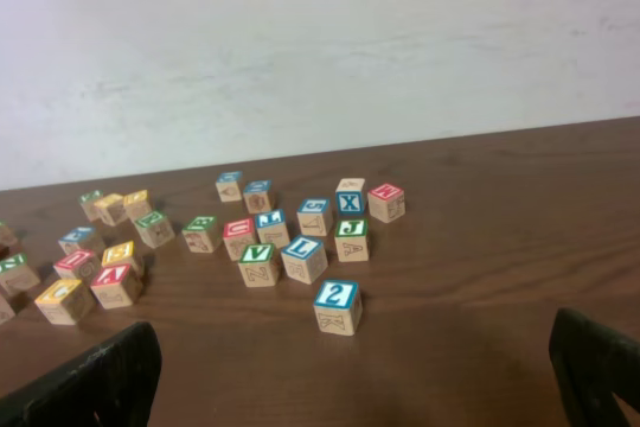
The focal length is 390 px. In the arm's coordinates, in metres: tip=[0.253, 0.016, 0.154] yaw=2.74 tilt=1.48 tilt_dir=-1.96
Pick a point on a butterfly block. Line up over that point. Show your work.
Butterfly block: at (66, 303)
Where the gripper would land: below the image
Offset right in the image ≈ -0.280 m
Offset up in the image ≈ 0.196 m
Image right, in the arm's axes = (cos(yaw), sin(yaw)) = (cos(2.74), sin(2.74)) = (-0.920, 0.391)
Image up, in the arm's axes = (-sin(yaw), cos(yaw)) = (-0.391, -0.920)
Move = offset right * image right + offset up * image up = -0.280 * (-0.920, 0.391) + 0.196 * (-0.391, -0.920) = (0.181, -0.290) m
Goal = tip + move = (0.253, 0.016) + (0.181, -0.290) = (0.434, -0.274) m
Distance to move = sqrt(0.181^2 + (-0.290)^2) = 0.342 m
Lined up before the move (within 0.02 m)? 0.342 >= 0.02, so no
